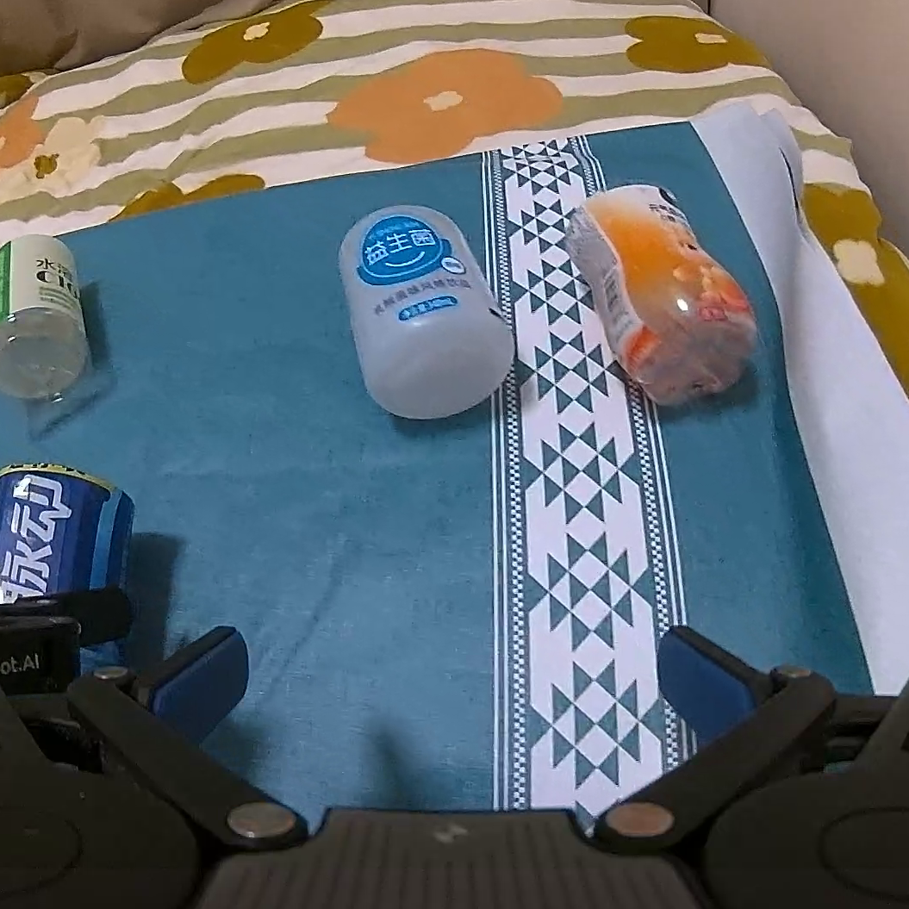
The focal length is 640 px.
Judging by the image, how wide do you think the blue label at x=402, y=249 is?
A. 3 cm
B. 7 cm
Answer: A
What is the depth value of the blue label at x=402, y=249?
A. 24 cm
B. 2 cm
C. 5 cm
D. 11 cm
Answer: A
